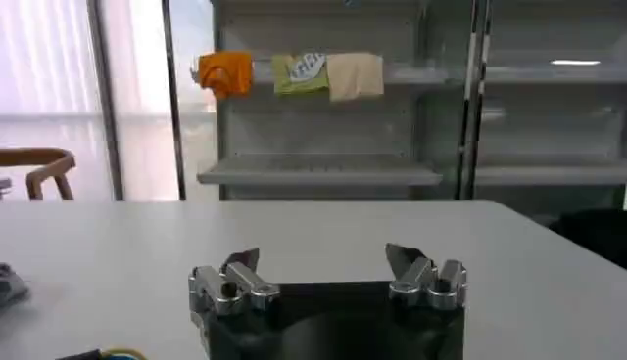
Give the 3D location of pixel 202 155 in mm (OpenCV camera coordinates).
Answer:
(-555, -151, 1564)

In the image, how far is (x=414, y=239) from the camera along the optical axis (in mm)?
472

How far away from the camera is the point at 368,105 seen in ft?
4.885

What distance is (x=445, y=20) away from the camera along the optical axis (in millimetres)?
1225

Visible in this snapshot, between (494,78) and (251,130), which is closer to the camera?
(494,78)

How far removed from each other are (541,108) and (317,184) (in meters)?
1.131

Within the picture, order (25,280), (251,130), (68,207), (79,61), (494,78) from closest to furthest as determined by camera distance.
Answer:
1. (25,280)
2. (68,207)
3. (494,78)
4. (251,130)
5. (79,61)

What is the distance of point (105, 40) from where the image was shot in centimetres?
168.0

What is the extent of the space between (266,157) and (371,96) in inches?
22.43

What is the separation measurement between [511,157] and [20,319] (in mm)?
1730

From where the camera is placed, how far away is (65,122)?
1.799 m

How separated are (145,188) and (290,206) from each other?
154.5 cm

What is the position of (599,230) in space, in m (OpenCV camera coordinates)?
(1.100, 0.172, 1.252)

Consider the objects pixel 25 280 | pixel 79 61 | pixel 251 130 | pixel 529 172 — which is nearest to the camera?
pixel 25 280

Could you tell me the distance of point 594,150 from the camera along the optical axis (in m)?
1.514

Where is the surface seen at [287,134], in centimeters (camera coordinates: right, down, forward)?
(-14.0, -24.4, 152.9)

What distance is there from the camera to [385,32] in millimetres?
1435

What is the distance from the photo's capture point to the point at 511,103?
1474mm

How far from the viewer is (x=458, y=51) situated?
1.072 metres

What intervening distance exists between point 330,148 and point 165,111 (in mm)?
932

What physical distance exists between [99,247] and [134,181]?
1589 mm

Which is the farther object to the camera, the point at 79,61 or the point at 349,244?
the point at 79,61
